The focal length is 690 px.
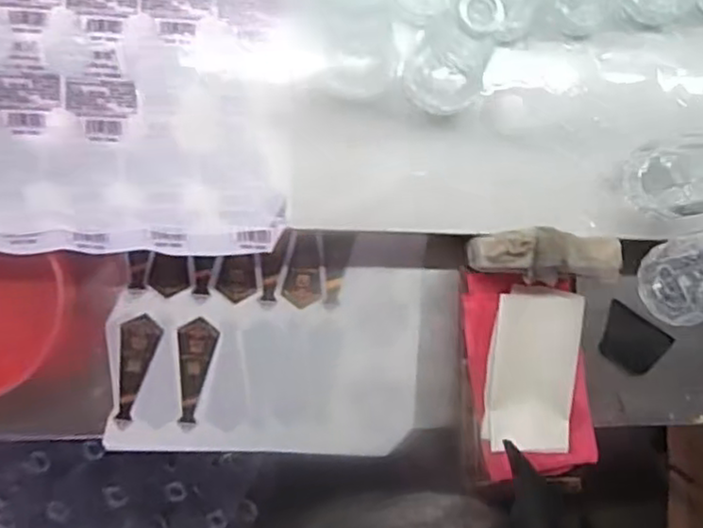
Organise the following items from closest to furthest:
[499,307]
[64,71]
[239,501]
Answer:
1. [64,71]
2. [499,307]
3. [239,501]

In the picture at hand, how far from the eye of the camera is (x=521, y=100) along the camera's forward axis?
60.8 cm

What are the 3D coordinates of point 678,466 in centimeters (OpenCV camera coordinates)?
(59.5, 36.9, 120.5)

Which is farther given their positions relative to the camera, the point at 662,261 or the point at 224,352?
the point at 224,352

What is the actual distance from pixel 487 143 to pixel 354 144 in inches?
4.79

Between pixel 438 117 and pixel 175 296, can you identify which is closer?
pixel 438 117

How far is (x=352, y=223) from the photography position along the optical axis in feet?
2.060

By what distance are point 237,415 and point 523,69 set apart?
1.430 ft

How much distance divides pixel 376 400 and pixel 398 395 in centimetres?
2.3

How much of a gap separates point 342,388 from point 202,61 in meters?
0.344

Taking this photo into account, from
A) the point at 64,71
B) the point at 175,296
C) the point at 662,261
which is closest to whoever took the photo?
the point at 662,261

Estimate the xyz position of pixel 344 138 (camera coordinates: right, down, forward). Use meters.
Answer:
(-0.004, -0.111, 0.616)

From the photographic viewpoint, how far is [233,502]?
3.895 ft

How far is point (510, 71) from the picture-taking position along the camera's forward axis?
23.65 inches

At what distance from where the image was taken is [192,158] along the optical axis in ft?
1.984

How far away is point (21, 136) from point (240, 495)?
29.97 inches

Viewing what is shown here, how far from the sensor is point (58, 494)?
112.4 centimetres

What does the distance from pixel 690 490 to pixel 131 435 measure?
3.168ft

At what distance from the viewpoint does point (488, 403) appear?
671mm

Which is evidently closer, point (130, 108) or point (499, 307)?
point (130, 108)

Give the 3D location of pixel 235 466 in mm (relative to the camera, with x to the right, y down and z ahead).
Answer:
(-182, 328, 1192)

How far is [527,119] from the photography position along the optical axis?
612 millimetres

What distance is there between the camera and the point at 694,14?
0.571 m
